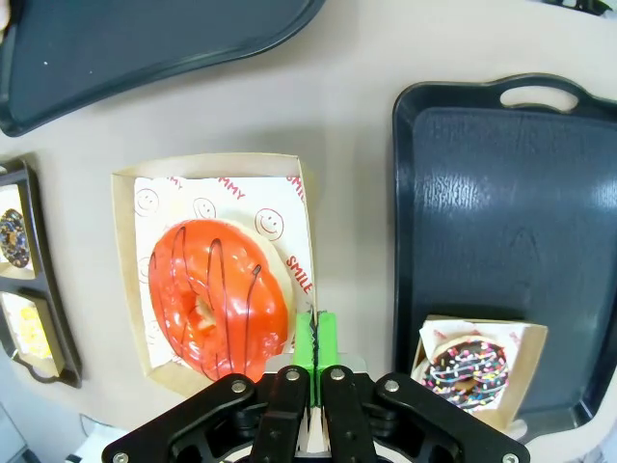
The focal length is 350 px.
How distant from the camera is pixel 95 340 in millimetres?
447

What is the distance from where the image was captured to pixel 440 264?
0.318 metres

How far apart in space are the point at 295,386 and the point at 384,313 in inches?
10.30

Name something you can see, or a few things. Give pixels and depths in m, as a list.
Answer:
- red donut (220,295): 0.150 m
- counter (347,144): 0.310 m

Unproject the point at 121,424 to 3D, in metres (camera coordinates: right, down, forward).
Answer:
(-0.339, 0.328, 0.494)

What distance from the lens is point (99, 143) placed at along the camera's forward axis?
14.13 inches

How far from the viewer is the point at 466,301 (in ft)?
1.057

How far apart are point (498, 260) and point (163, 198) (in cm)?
29.5

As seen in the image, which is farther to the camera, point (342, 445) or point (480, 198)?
point (480, 198)

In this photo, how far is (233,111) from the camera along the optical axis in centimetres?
32.0

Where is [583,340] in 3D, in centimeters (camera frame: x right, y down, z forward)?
(31.3, 11.8, 30.8)

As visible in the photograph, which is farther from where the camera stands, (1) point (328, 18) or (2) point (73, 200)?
(2) point (73, 200)

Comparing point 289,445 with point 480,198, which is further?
point 480,198

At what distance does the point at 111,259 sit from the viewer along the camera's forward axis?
1.304 feet

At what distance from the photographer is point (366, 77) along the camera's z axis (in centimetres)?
29.1

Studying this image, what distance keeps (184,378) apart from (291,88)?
0.848 feet

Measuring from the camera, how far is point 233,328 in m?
0.154

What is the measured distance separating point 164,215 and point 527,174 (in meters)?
0.303
